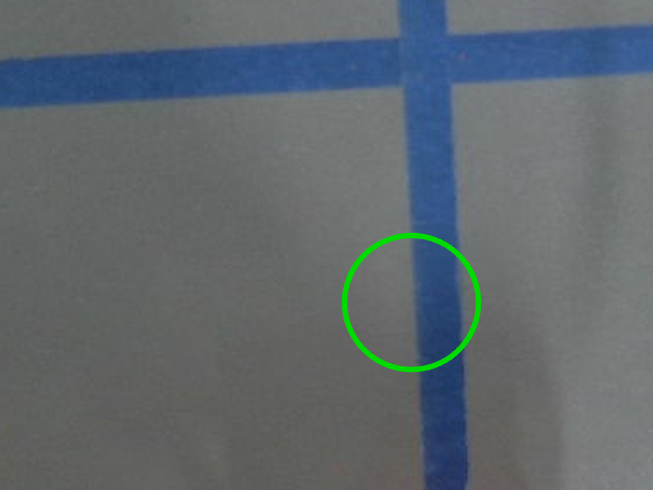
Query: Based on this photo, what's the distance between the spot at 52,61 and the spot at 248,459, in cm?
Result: around 9.4 cm
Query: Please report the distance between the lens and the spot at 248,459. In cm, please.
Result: around 17.6 cm
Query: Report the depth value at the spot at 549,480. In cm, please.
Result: around 17.1 cm
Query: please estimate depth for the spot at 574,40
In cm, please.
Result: around 16.6 cm
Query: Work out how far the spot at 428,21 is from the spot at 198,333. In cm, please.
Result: around 8.2 cm
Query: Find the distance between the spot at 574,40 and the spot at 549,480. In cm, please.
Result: around 9.5 cm
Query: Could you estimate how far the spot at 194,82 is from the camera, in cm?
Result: around 17.3 cm
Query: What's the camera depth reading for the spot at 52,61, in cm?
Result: around 17.6 cm
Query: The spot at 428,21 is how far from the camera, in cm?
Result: around 16.8 cm
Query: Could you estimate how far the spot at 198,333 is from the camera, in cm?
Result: around 17.6 cm
